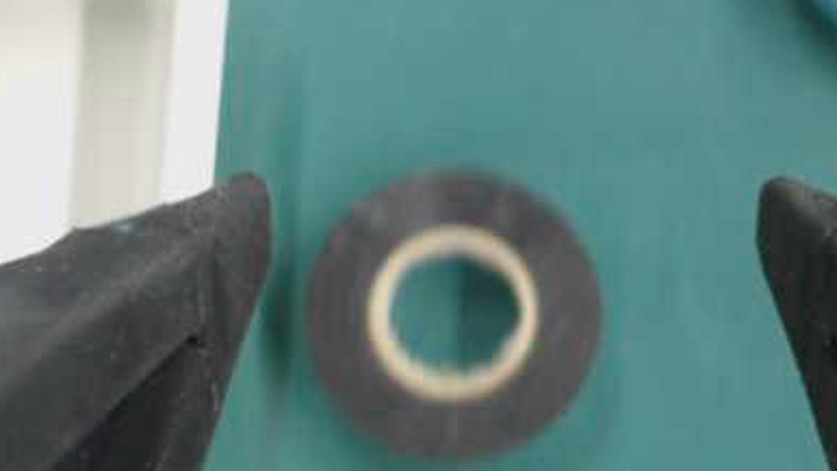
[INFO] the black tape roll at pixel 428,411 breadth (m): 0.066
